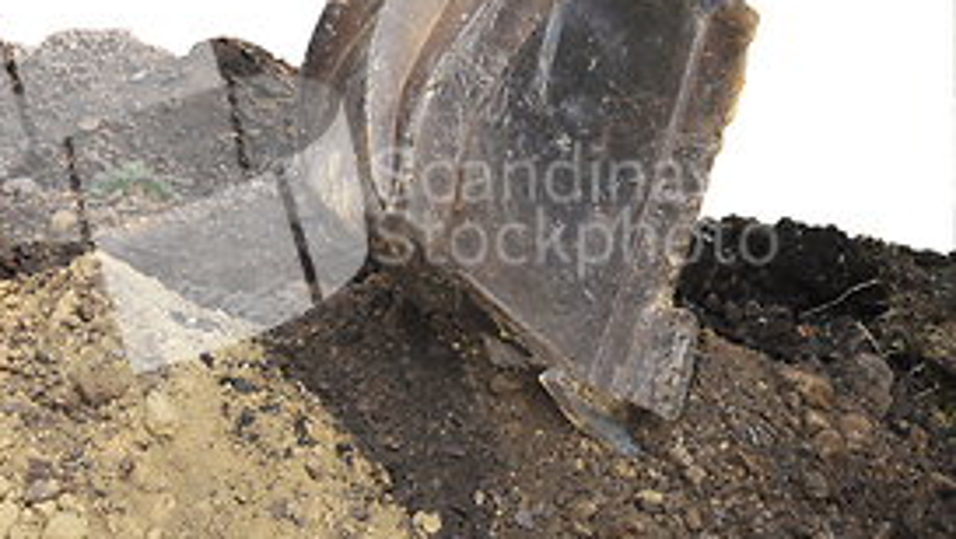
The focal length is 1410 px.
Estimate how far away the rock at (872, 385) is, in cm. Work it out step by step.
Edge pixels: (877, 355), (877, 416)
Actual size ≈ 20.4 cm
Apparent size = 416 - 355 = 61 px
Distance = focal length × actual size / apparent size = 1410 × 20.4 / 61 = 471.5 cm
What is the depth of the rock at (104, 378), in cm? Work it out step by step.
Edge pixels: (70, 376), (132, 376)
Actual size ≈ 16.5 cm
Apparent size = 132 - 70 = 62 px
Distance = focal length × actual size / apparent size = 1410 × 16.5 / 62 = 375.2 cm
